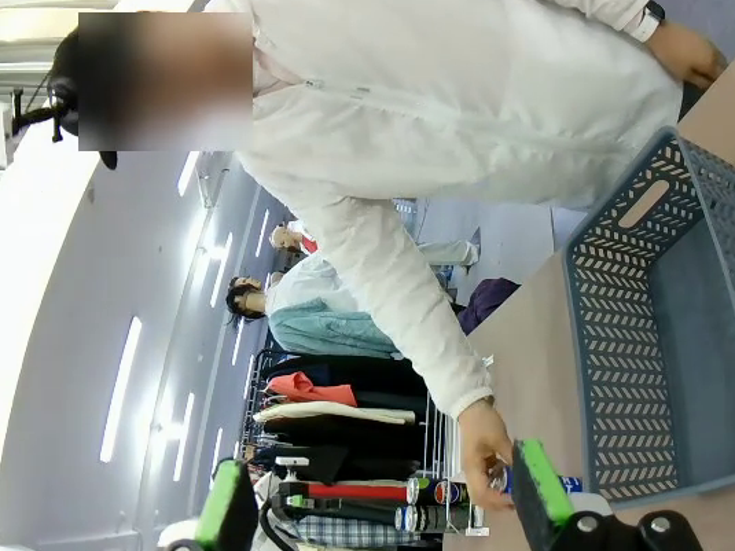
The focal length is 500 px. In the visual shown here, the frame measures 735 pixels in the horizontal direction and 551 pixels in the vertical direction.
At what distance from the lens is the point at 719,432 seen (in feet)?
1.267

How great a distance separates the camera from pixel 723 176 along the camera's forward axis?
0.357m

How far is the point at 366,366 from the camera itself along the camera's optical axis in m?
2.092

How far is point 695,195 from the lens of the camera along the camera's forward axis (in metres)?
0.455

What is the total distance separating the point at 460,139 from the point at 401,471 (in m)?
1.522

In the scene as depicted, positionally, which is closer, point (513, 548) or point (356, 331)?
point (513, 548)

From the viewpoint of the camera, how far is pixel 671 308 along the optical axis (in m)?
0.504

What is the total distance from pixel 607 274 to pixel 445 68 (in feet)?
1.045

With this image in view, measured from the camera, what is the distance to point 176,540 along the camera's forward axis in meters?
0.094

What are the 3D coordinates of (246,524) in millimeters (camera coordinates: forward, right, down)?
(122, -34, 68)

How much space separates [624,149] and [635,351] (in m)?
0.317

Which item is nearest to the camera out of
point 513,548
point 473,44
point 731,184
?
point 731,184

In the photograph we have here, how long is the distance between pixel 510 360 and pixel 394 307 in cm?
37.2

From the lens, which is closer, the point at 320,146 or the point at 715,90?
the point at 715,90

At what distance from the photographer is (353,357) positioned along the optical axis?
6.910 ft

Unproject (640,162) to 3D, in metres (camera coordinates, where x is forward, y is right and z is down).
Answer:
(0.427, 0.266, -0.112)

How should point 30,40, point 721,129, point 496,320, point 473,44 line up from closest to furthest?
point 721,129
point 473,44
point 496,320
point 30,40

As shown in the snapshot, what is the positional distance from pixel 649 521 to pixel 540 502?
28 millimetres

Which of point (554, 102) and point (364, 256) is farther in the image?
point (364, 256)

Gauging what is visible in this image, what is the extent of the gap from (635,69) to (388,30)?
0.337 meters

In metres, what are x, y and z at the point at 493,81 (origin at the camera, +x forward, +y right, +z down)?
(0.581, 0.157, -0.245)

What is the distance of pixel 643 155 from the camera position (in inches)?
16.61

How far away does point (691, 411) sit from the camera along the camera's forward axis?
0.435 meters
